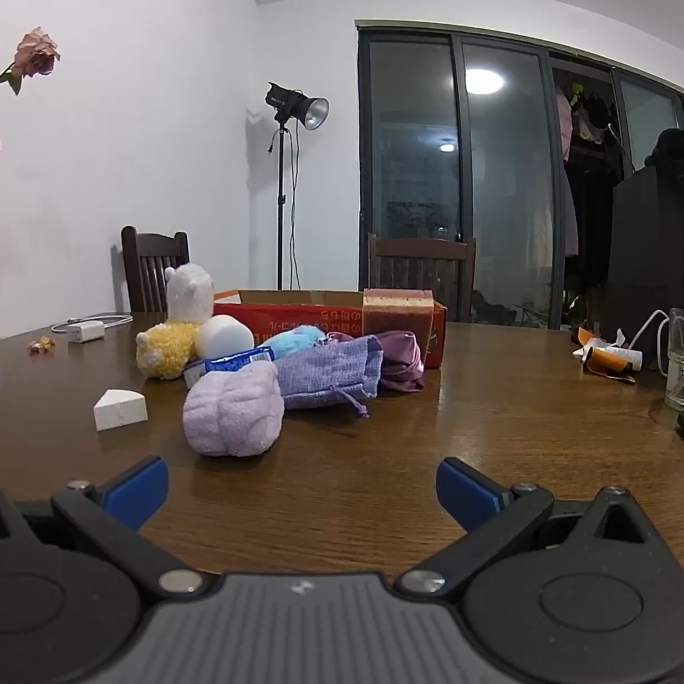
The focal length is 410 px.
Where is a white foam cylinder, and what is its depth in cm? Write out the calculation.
Location: (224, 336)
Opposite edges: (195, 341), (249, 329)
Size in pixels = √((249 − 195)² + (341 − 329)²) = 55 px
Real size ≈ 6.0 cm
Distance from the camera = focal length × real size ÷ size in pixels = 410 × 6.0 ÷ 55 = 44.7 cm
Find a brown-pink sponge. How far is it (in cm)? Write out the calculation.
Location: (397, 307)
Opposite edges: (362, 322), (431, 327)
Size in pixels = √((431 − 362)² + (327 − 322)²) = 69 px
Real size ≈ 7.0 cm
Distance from the camera = focal length × real size ÷ size in pixels = 410 × 7.0 ÷ 69 = 41.6 cm
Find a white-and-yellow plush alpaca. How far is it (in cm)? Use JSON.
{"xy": [178, 327], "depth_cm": 43.9}
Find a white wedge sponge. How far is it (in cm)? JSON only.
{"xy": [120, 408], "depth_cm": 30.3}
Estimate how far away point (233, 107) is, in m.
1.759
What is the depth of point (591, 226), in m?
2.158
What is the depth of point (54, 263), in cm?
83.0
